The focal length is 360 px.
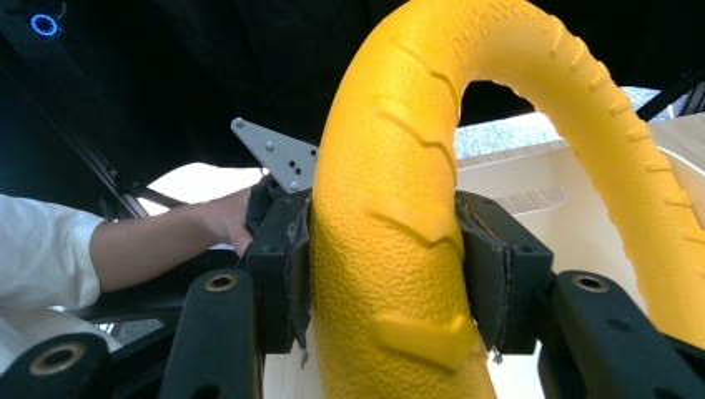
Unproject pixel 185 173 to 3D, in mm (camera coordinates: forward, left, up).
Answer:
(1551, 716, 109)

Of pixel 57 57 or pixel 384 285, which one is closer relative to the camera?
pixel 384 285

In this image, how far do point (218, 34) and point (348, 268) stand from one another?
1.19 m

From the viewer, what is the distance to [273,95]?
48.06 inches

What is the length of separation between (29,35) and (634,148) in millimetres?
1458

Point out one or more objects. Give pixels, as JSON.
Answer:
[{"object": "yellow ring", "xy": [399, 241]}]

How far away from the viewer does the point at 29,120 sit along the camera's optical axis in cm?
110.2

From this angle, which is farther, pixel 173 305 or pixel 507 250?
pixel 173 305

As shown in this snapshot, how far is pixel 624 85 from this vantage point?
122.3cm

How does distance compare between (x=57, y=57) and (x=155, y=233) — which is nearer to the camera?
(x=155, y=233)

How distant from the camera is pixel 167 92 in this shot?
4.053ft

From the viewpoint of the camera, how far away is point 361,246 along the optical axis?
0.263 feet

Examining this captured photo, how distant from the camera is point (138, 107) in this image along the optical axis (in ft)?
4.19

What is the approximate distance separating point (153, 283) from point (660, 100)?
1489mm

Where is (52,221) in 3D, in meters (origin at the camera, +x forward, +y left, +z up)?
(0.424, 0.354, -0.027)

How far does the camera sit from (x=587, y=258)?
0.33m

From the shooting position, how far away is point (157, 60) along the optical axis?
1.15 m
